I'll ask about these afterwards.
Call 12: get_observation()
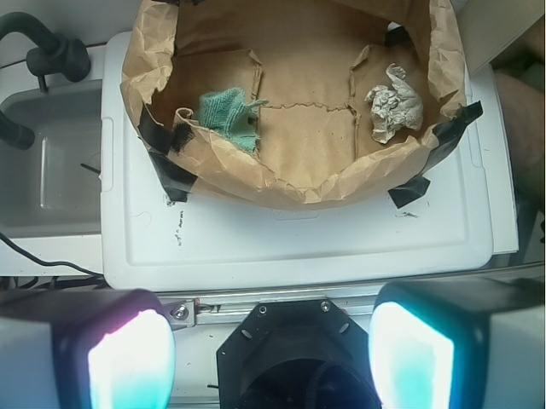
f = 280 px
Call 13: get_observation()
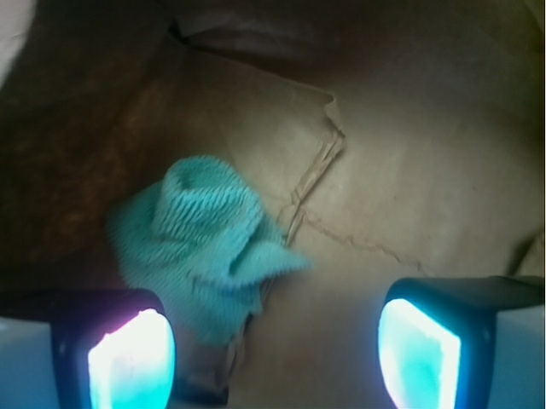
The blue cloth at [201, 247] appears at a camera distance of 11.6 centimeters.
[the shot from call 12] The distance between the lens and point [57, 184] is 36.4 centimeters.
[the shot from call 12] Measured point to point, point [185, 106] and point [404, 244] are 27.3 centimeters apart.
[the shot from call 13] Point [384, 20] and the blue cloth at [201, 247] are 12.2 centimeters apart.
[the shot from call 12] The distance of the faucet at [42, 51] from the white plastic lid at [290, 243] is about 34.1 centimeters.
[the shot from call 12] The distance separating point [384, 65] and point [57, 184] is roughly 42.5 centimeters.
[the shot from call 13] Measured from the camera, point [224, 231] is 11.3 centimeters away.
